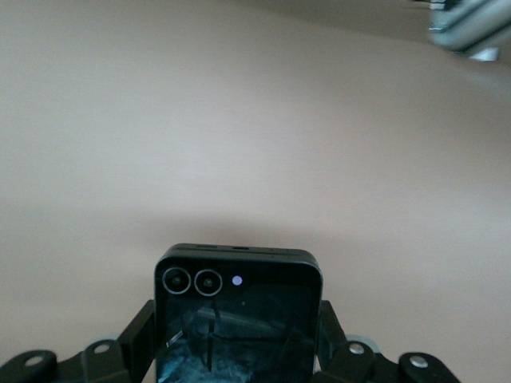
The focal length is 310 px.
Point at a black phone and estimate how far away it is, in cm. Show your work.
Pixel: (236, 307)
Endpoints: (156, 313), (318, 313)
Size in pixels = 318 − 156 = 162 px
Actual size ≈ 6.9 cm
Depth = focal length × actual size / size in pixels = 310 × 6.9 / 162 = 13.2 cm
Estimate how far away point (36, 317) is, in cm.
28.4
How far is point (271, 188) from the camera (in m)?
0.307
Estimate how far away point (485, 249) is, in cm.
33.6
